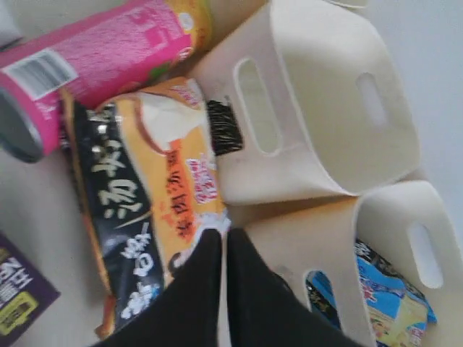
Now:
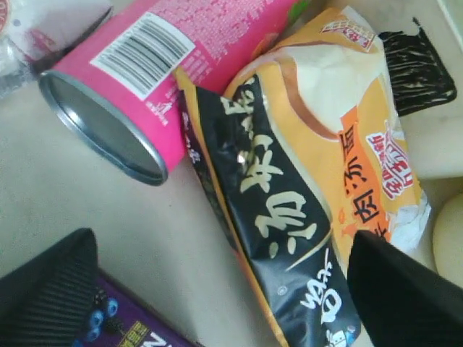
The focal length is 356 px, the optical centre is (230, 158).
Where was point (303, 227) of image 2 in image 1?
[132, 203]
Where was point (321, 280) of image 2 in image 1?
[138, 241]
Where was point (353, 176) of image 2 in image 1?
[174, 183]
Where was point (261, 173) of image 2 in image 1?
[109, 164]
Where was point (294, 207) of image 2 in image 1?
[128, 190]
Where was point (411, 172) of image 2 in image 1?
[216, 191]
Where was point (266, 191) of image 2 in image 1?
[110, 176]
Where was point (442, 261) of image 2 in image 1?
hidden
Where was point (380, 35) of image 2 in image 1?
[209, 101]
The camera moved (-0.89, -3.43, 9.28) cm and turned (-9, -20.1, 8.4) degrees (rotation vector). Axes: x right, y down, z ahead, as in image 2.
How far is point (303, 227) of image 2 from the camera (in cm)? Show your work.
Same point in image 1: (132, 203)
Lens distortion: small
Corrected for the turn = (132, 203) rotated by (9, 20.1, -8.4) degrees = (263, 150)
Parallax in y = 150 − 227 = -77 px
Pixels from centre = 150 − 158 = -8 px
Depth = (focal length × move down − pixels from centre × move ahead) / parallax = (356 × (-3.43) − (-8) × 9.28) / (-77) = (-1221.08 − (-74.24)) / (-77) = -1146.84 / (-77) = 14.9 cm
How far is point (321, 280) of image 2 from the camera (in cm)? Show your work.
Same point in image 1: (138, 241)
Lens distortion: small
Corrected for the turn = (138, 241) rotated by (9, 20.1, -8.4) degrees = (274, 185)
Parallax in y = 185 − 280 = -95 px
Pixels from centre = 185 − 158 = 27 px
Depth = (focal length × move down − pixels from centre × move ahead) / parallax = (356 × (-3.43) − 27 × 9.28) / (-95) = (-1221.08 − 250.56) / (-95) = -1471.64 / (-95) = 15.5 cm
